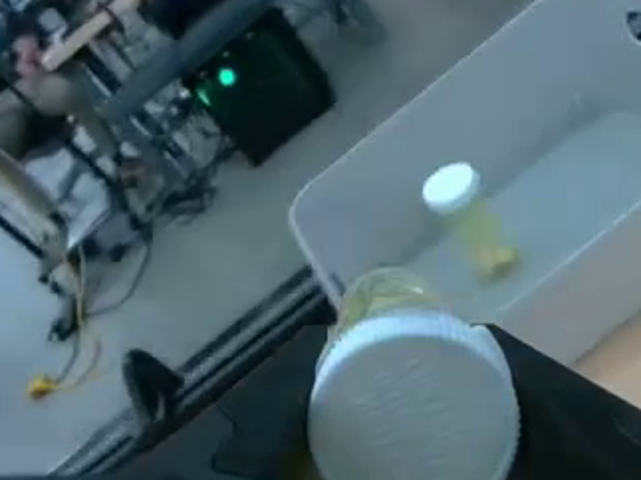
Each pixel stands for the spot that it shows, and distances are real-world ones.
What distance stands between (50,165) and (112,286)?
793mm

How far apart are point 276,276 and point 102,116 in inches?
47.38

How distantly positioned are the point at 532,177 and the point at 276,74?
2.417 meters

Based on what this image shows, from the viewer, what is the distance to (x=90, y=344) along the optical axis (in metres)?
2.618

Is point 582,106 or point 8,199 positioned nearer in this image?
point 582,106

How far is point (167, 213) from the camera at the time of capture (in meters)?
3.128

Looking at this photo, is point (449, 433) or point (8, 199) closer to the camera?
point (449, 433)

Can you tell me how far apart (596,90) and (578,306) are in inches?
6.51

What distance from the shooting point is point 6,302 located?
3397mm

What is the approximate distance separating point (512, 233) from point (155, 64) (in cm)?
249.8

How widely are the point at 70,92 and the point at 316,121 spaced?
1.034 metres

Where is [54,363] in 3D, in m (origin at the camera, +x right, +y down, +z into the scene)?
(-1.075, 0.503, 2.641)

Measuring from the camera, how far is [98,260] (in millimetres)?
3223

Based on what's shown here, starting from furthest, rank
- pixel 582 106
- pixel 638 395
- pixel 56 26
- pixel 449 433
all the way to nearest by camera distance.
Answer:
1. pixel 56 26
2. pixel 582 106
3. pixel 638 395
4. pixel 449 433

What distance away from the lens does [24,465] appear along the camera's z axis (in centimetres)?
220.0

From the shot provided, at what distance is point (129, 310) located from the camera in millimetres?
2635

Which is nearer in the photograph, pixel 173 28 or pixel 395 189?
pixel 395 189

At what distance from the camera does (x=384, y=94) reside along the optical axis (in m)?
2.555

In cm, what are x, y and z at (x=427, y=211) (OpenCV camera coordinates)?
(6.1, -1.6, 36.5)

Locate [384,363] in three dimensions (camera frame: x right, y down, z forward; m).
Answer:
(0.008, 0.015, 0.075)

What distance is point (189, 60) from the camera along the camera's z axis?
2618mm

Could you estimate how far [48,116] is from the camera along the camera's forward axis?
9.393 ft

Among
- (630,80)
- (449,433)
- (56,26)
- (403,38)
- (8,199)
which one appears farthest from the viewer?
(8,199)
